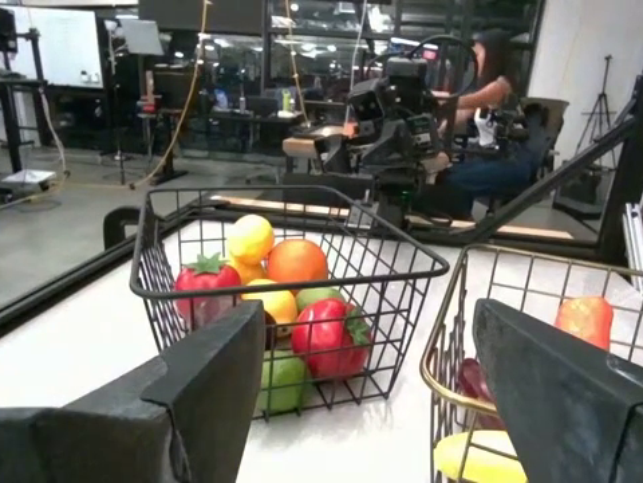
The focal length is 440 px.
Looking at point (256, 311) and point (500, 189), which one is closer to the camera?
point (256, 311)

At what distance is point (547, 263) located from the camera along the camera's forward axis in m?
0.69

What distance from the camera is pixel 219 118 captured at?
448.4cm

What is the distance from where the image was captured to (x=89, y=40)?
4.33m

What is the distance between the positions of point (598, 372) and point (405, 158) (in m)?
0.52

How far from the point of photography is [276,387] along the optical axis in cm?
32.9

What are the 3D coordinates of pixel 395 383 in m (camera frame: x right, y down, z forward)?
(0.067, 0.126, 0.385)

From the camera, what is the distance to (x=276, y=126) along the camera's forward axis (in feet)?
15.22

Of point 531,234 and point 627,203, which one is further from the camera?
point 531,234

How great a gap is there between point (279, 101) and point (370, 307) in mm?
4209

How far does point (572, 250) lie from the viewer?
0.73 meters

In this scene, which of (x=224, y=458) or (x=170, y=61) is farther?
(x=170, y=61)

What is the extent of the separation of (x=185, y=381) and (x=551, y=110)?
10.154 feet

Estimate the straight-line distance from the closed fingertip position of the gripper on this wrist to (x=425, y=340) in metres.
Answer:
0.37

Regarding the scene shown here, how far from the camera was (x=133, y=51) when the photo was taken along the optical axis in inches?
170.29

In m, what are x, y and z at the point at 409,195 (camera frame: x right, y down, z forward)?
(0.148, -0.077, 0.726)

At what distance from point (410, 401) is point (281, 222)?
0.48 metres

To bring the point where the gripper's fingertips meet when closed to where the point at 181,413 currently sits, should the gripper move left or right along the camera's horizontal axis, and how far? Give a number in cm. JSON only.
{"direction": "left", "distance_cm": 3.2}

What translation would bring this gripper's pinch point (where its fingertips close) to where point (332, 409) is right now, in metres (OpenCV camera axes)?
(-0.003, 0.118, 0.244)

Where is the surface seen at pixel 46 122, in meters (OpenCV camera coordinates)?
(-3.015, -1.300, 4.782)

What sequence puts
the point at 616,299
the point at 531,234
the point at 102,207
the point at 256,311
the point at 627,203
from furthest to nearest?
the point at 102,207, the point at 531,234, the point at 627,203, the point at 616,299, the point at 256,311

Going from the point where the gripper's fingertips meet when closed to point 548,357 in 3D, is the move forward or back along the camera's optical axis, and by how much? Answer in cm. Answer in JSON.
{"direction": "back", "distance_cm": 3.4}

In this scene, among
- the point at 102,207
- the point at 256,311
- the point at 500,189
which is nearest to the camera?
the point at 256,311

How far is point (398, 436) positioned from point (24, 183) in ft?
14.73

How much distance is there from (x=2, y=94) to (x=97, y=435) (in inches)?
174.16

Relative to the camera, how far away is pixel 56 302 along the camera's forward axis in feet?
1.60

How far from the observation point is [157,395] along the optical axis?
6.0cm
